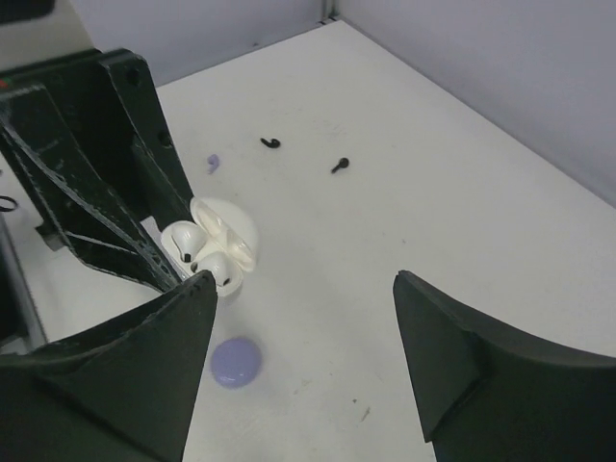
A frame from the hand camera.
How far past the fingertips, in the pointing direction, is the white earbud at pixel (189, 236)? 3.1 cm
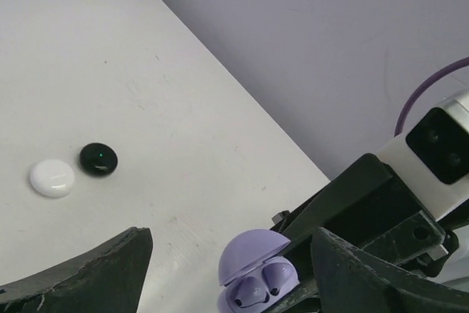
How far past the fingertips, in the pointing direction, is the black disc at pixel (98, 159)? 21.6 cm
